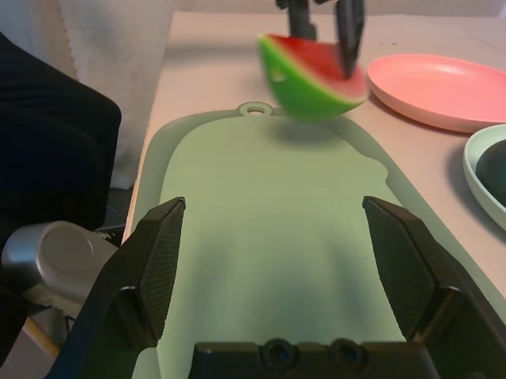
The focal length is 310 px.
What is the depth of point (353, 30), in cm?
24.0
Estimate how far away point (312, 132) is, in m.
0.317
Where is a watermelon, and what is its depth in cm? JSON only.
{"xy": [310, 86], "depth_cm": 22.0}
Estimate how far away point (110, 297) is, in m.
0.075
